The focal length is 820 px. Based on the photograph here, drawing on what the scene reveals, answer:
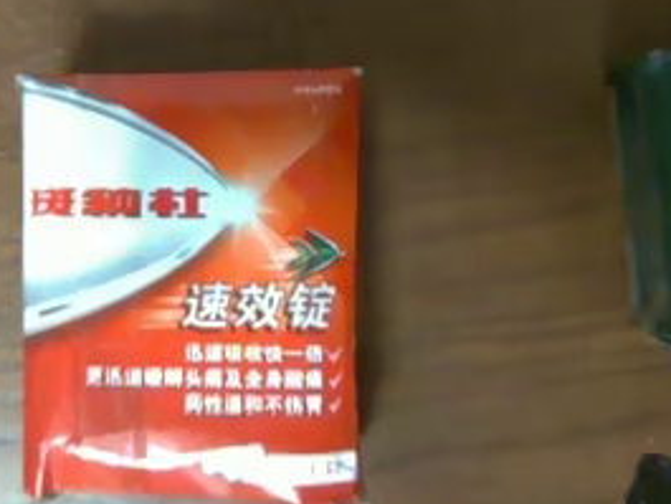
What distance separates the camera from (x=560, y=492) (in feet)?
0.677

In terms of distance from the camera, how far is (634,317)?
8.05 inches

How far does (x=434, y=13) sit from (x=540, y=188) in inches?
1.91

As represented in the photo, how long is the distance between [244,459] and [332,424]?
0.061 feet

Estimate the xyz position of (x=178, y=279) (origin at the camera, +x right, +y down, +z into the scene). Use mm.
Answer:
(-31, 5, 159)

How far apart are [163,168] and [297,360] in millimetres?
46

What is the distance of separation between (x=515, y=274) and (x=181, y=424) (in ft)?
0.289

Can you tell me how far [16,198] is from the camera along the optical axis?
190mm

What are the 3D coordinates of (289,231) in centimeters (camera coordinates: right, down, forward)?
(-0.9, -0.4, 16.0)

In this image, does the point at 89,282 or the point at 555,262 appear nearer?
the point at 89,282

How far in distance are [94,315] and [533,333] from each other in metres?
0.104

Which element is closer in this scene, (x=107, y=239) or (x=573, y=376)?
(x=107, y=239)

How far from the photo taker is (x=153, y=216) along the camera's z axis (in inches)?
6.22

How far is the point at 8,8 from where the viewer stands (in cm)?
18.7

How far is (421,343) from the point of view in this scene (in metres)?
0.201

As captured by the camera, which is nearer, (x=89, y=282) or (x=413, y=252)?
(x=89, y=282)

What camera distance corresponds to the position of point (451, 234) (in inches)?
7.87

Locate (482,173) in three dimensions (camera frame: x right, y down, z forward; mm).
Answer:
(34, -19, 199)

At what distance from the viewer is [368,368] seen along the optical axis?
0.200 metres

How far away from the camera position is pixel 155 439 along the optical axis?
161mm

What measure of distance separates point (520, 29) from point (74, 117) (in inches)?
4.19
